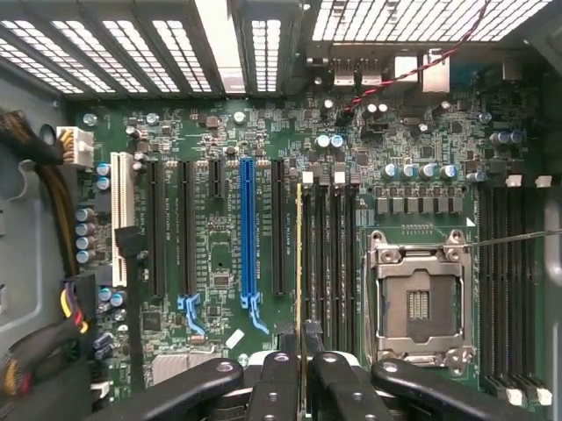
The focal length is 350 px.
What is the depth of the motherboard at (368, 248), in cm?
23.9
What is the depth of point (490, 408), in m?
0.082
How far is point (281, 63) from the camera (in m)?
0.182
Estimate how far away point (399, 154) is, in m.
0.239
